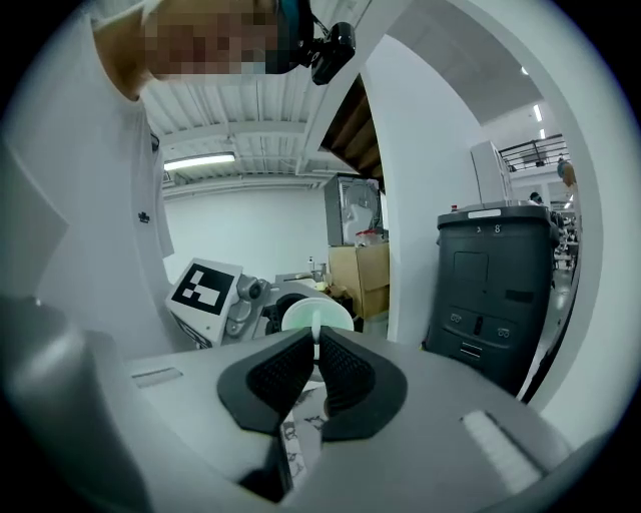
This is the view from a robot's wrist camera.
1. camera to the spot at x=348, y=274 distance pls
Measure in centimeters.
Approx. 101.9 centimeters.
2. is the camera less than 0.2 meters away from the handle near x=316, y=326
Yep.
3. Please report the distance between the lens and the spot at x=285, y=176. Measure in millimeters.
Approx. 3242 millimeters.
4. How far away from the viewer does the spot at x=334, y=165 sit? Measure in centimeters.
Approx. 291.9 centimeters.
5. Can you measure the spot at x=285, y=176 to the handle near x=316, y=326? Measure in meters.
Approx. 3.743 meters.
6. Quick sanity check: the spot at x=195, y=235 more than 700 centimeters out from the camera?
Nope.
